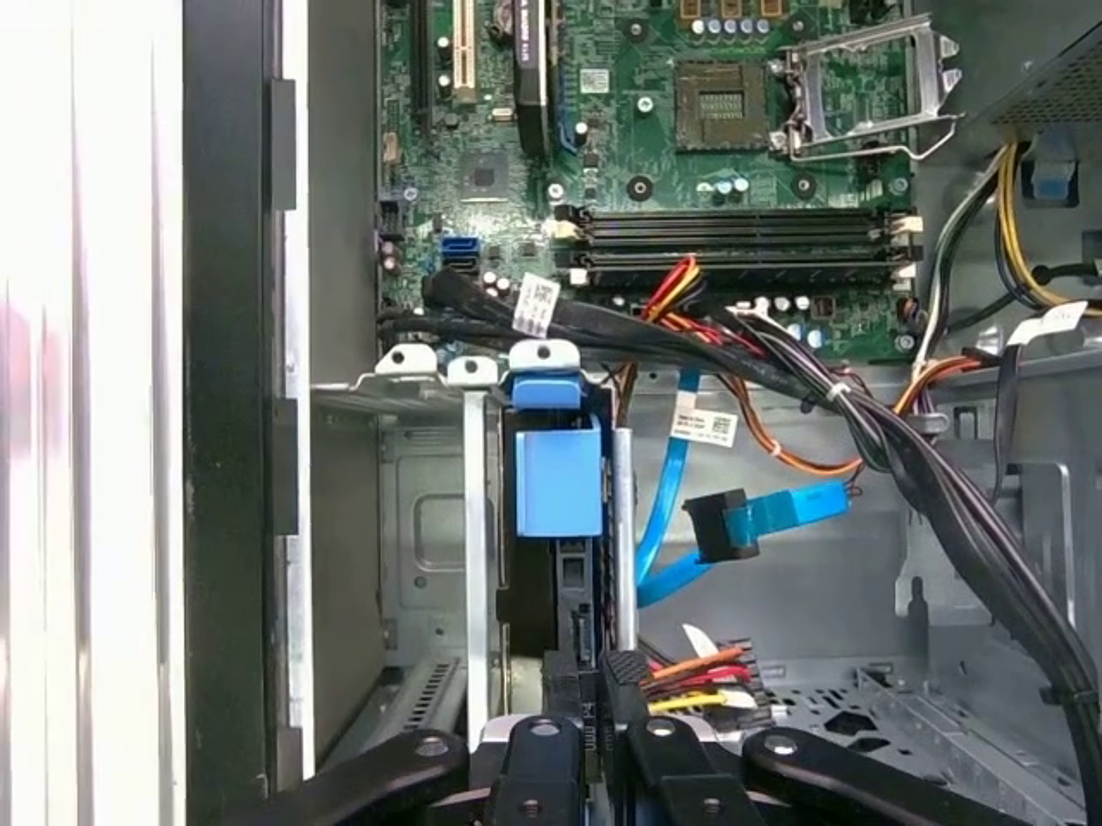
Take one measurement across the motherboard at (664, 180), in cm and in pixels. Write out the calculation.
Actual size ≈ 24.1 cm
Edge pixels: (381, 180), (910, 180)
Size in pixels = 910 - 381 = 529 px
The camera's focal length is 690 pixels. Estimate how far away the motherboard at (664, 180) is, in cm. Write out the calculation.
Distance from the camera = focal length * actual size / size in pixels = 690 * 24.1 / 529 = 31.4 cm
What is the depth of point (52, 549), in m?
0.330
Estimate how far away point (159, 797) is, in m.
0.328
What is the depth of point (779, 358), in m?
0.253
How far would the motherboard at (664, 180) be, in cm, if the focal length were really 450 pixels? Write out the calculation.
Distance from the camera = focal length * actual size / size in pixels = 450 * 24.1 / 529 = 20.5 cm
